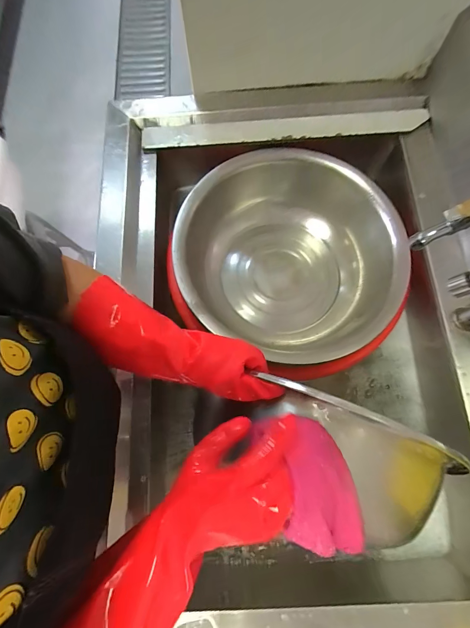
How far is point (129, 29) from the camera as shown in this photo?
1.513 metres

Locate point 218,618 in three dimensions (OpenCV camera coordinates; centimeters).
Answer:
(-2.3, 41.2, 42.2)

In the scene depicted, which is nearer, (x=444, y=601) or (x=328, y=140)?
(x=444, y=601)

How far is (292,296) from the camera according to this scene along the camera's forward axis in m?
0.712

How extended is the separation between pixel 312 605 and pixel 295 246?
635 mm

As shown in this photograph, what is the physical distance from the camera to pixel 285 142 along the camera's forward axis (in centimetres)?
63.0

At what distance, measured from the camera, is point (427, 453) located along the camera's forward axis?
0.373 metres

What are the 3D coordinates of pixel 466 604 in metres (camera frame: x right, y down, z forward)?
(0.311, 0.391, 0.419)

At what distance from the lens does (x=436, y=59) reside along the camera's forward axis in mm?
602

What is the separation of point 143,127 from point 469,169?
1.989 feet

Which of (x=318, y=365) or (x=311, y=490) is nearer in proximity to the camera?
(x=311, y=490)

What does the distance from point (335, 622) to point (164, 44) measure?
7.429 feet

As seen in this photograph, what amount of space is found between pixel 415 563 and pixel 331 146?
2.572 ft

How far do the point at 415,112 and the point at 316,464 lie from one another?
0.694 m

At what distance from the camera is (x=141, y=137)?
2.083 feet

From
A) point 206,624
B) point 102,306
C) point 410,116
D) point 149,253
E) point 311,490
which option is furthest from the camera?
point 149,253

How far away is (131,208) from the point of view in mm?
824

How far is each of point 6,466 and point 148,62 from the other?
6.801 feet

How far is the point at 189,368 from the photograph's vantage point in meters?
0.371

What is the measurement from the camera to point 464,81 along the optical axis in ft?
1.812

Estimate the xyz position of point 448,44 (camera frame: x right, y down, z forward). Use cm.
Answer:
(39.6, -49.8, 57.6)

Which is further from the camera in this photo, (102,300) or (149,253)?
(149,253)

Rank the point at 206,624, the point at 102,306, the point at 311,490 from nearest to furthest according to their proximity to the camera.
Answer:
the point at 311,490
the point at 102,306
the point at 206,624
